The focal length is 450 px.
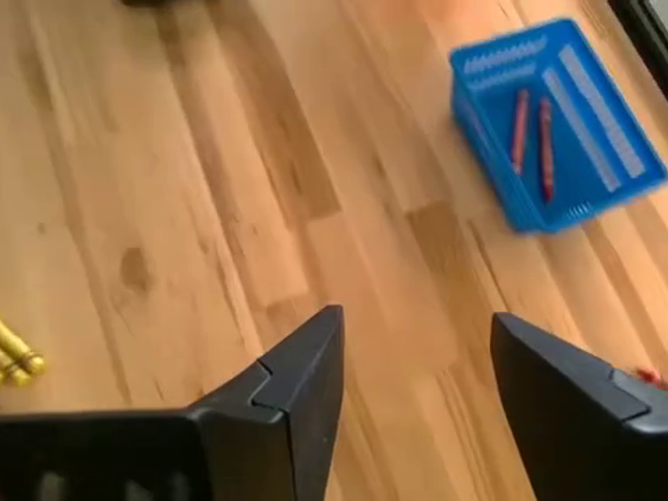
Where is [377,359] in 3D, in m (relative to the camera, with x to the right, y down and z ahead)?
(0.032, 0.077, 0.317)

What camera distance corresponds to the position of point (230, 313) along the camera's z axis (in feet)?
1.068

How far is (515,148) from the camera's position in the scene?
35.2 centimetres

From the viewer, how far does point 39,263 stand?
334 millimetres

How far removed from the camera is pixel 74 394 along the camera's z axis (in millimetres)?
311

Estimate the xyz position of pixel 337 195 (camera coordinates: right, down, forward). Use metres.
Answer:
(0.004, -0.042, 0.351)

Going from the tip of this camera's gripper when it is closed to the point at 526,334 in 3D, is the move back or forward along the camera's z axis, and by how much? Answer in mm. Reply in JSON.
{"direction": "back", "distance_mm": 20}

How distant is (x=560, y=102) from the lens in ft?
1.193

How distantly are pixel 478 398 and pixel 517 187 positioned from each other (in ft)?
0.498

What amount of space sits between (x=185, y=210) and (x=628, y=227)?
0.350 metres

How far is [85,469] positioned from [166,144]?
35.3 cm

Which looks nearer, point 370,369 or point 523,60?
point 370,369

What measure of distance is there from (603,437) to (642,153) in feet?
1.078

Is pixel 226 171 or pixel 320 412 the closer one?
pixel 320 412

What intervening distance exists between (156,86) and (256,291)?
185 mm

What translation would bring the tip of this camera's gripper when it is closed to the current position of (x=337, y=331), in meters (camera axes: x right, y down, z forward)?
(-0.023, -0.002, -0.016)

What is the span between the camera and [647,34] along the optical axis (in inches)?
14.92

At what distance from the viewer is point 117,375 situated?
1.032 feet

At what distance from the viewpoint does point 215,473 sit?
39 mm

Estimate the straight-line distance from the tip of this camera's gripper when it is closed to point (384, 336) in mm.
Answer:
220

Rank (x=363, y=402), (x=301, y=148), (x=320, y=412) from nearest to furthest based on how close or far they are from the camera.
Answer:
(x=320, y=412) → (x=363, y=402) → (x=301, y=148)

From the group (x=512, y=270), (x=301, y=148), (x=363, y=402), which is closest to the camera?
(x=363, y=402)

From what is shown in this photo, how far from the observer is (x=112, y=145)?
35.9 cm

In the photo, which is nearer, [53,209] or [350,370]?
[350,370]

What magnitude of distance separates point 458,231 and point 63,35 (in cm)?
35.0

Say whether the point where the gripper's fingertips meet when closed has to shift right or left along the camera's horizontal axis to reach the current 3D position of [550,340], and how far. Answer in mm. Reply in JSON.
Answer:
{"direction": "right", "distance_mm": 19}

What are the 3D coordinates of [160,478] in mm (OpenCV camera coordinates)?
(-14, 18, 38)
